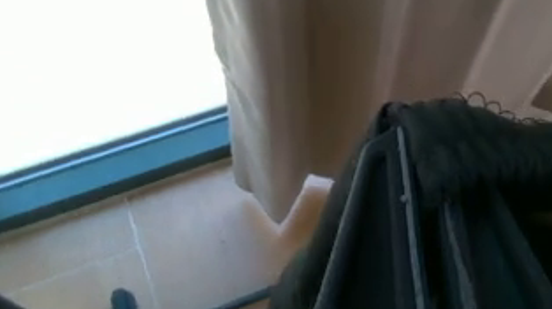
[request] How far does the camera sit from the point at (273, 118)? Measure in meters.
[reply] The depth is 0.900 m.
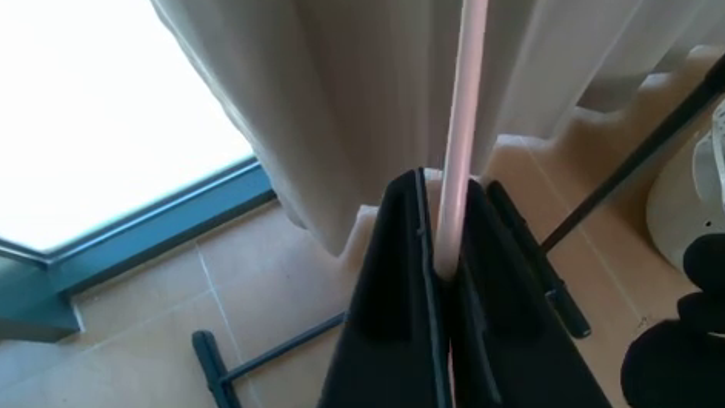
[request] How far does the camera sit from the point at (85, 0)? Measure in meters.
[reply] The depth is 0.725 m.
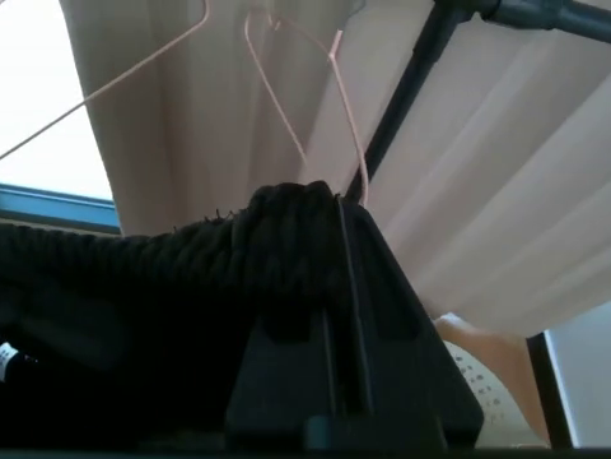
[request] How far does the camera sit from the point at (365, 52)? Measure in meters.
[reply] The depth is 0.593 m.
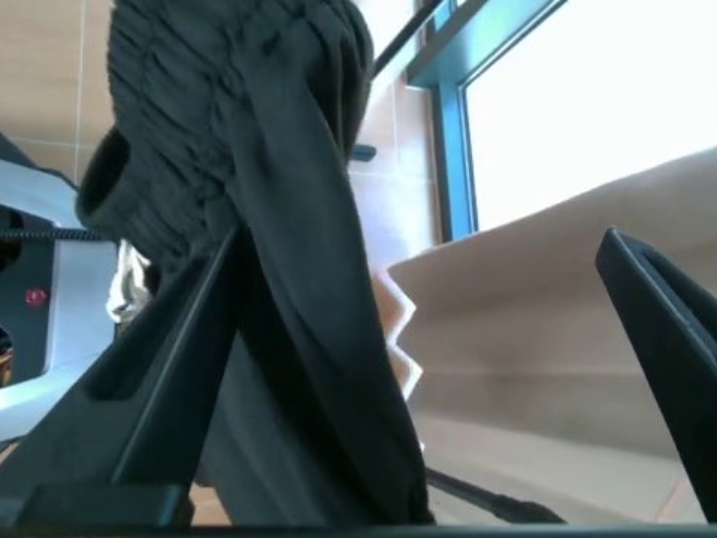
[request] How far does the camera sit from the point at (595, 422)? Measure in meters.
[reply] The depth is 0.712 m.
